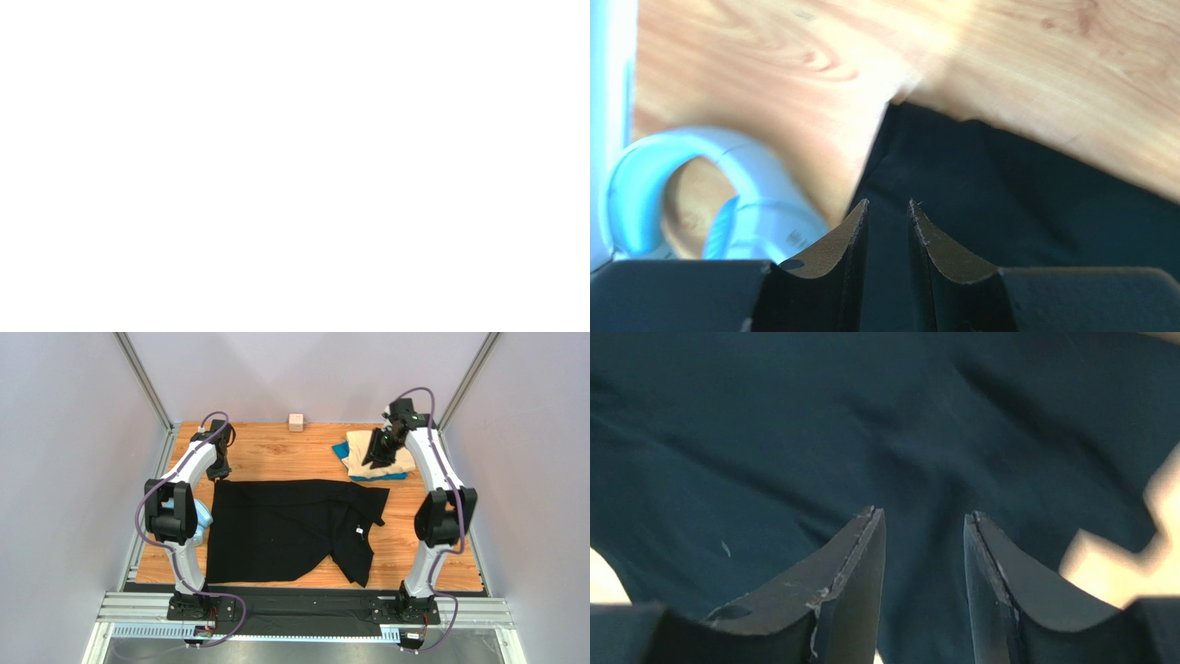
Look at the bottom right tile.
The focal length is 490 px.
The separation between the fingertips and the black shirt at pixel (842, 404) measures 0.209 metres.
